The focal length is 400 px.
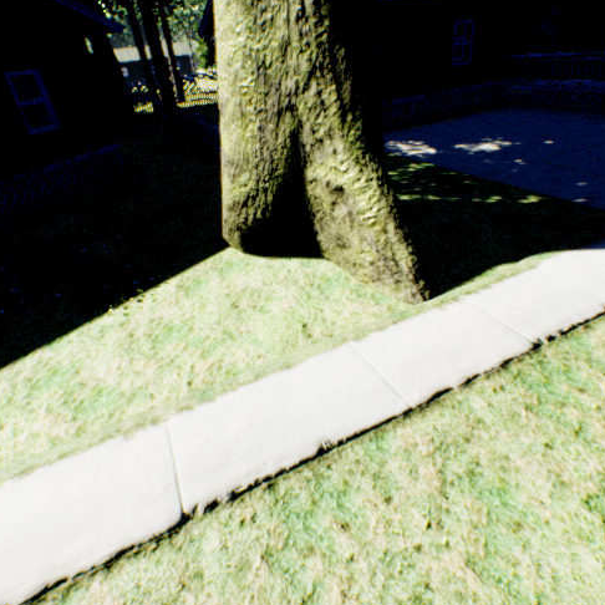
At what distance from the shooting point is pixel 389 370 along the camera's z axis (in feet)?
14.7

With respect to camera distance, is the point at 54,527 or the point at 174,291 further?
the point at 174,291

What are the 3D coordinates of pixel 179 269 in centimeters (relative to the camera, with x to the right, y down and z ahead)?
(-226, -63, 730)

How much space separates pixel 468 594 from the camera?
108 inches

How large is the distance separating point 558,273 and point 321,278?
3453 millimetres

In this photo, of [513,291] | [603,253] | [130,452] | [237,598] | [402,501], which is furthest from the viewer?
[603,253]

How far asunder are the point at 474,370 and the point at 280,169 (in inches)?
165

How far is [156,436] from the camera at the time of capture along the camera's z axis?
13.4 feet

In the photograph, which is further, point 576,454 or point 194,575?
point 576,454

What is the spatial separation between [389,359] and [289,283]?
240cm

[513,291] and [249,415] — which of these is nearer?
[249,415]

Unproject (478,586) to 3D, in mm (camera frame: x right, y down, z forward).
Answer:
(1155, 1854, 2762)

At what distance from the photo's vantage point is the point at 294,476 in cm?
355

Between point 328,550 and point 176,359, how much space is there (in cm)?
301

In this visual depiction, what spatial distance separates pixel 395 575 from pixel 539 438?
1.75 m

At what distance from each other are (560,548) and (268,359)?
321 centimetres

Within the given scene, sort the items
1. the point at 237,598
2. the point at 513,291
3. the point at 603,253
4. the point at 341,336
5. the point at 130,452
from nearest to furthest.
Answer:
the point at 237,598 → the point at 130,452 → the point at 341,336 → the point at 513,291 → the point at 603,253

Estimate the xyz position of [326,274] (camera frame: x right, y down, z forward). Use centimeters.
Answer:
(40, -48, 658)

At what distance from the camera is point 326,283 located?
20.8ft

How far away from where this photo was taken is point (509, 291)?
5.46m

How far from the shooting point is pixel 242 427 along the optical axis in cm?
405

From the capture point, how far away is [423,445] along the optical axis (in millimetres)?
3664

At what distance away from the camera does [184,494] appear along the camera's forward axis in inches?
139
